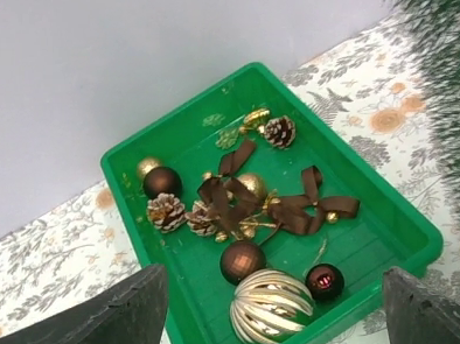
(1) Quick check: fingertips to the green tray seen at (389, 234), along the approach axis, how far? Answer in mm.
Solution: 204 millimetres.
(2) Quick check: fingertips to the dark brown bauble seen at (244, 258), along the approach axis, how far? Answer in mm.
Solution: 181 millimetres.
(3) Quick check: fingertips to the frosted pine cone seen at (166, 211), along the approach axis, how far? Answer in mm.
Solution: 264 millimetres.
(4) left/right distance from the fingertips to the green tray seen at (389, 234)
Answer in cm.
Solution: Right 11.3 centimetres.
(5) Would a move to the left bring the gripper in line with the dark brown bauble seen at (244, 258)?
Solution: Yes.
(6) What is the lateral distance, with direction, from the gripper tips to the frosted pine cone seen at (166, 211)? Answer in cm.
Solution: Left 12.9 centimetres.
